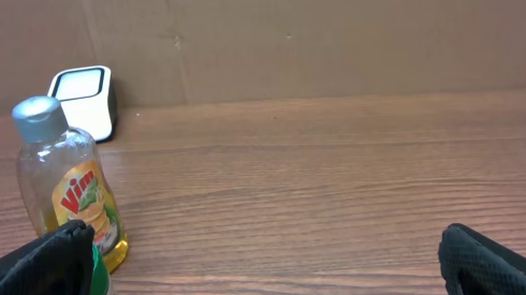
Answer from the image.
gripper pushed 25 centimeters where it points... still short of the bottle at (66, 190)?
Nope
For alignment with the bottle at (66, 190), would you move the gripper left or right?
Left
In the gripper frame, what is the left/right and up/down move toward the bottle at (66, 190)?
Left: 15.9 centimeters / down: 9.2 centimeters
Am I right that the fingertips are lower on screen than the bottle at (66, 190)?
Yep
